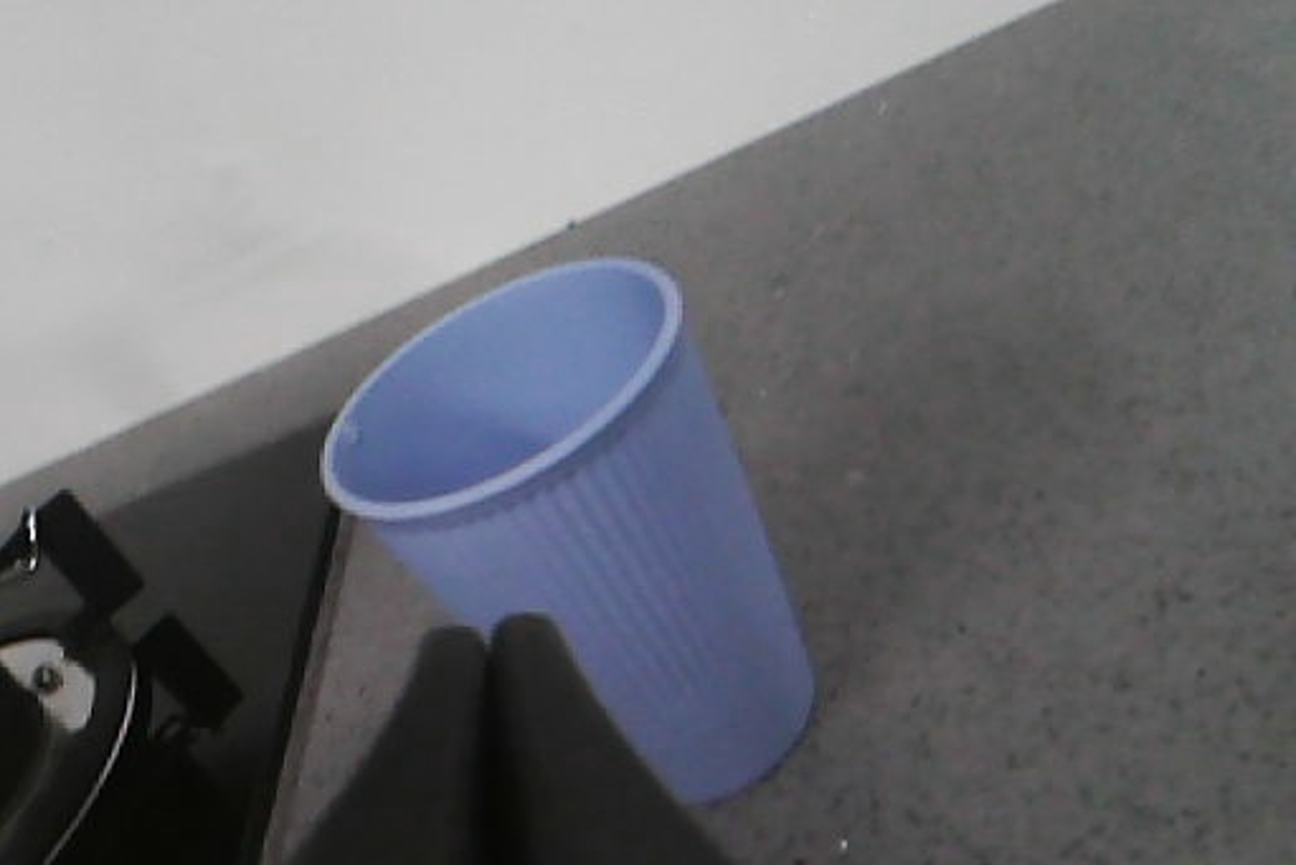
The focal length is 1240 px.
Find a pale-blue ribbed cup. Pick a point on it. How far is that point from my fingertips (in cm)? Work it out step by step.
Where the fingertips would meet: pixel (501, 714), depth ≈ 11.7 cm
Pale-blue ribbed cup: pixel (531, 389), depth ≈ 29.1 cm
Ahead = object depth - fingertip depth = 29.1 - 11.7 = 17.4 cm
Right of the fingertips ≈ 0.8 cm
Down from the fingertips ≈ -2.9 cm
Distance = sqrt(ahead^2 + right^2 + down^2) = sqrt(17.4^2 + 0.8^2 + (-2.9)^2) = 17.7 cm
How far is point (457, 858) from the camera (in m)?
0.075
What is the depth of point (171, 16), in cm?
54.1
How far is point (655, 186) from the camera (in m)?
0.573
